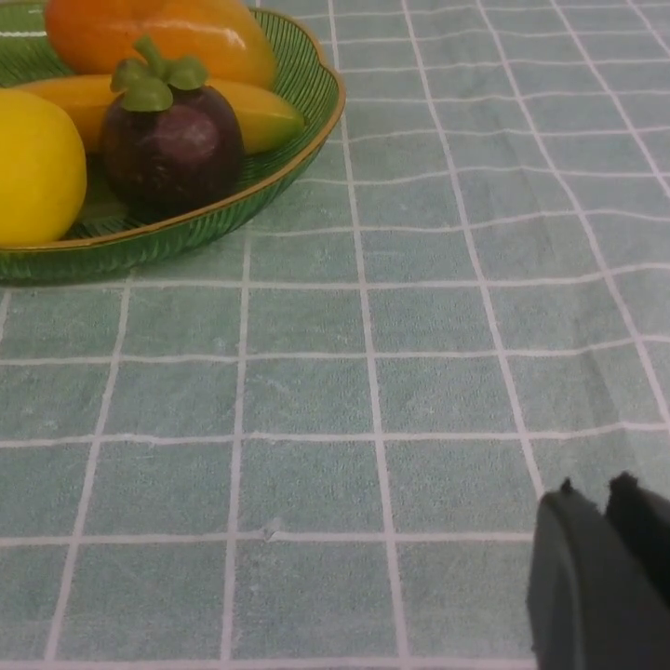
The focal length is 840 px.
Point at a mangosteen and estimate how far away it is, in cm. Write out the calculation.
Location: (172, 147)
Opposite edges: (105, 118), (242, 144)
Span in the image = √((242 − 105)² + (144 − 118)²) = 139 px
Actual span ≈ 5.8 cm
Distance from the camera = focal length × actual span ÷ span in the image = 840 × 5.8 ÷ 139 = 35.1 cm
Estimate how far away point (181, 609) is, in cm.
24.2
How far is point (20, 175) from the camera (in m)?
0.323
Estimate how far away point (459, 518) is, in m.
0.259
